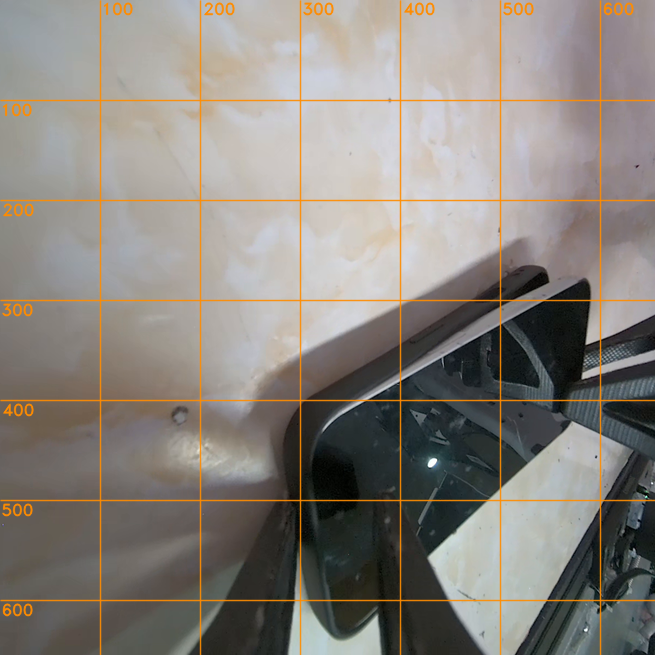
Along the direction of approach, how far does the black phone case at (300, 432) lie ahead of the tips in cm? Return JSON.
{"estimate_cm": 0.6}
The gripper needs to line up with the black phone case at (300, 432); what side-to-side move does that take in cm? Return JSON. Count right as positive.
{"right_cm": -0.7}
